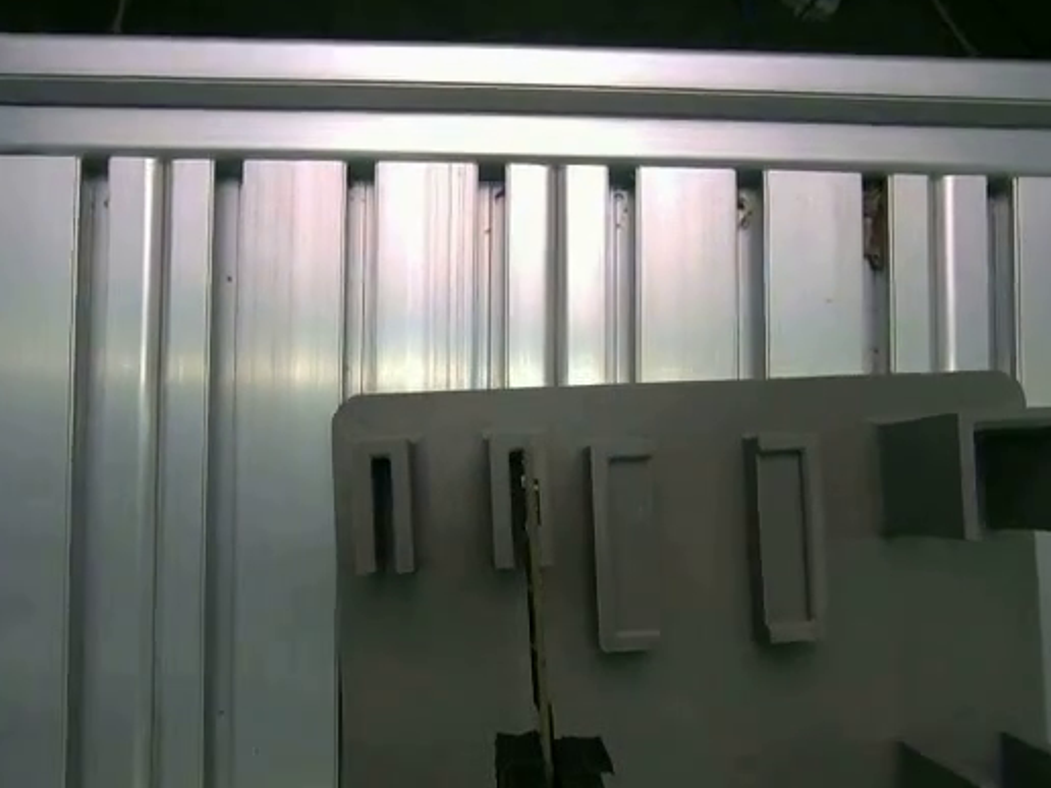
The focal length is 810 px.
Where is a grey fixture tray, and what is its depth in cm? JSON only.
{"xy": [793, 617], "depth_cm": 22.7}
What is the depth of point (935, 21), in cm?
110.8
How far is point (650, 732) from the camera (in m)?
0.23
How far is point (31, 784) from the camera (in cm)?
23.3
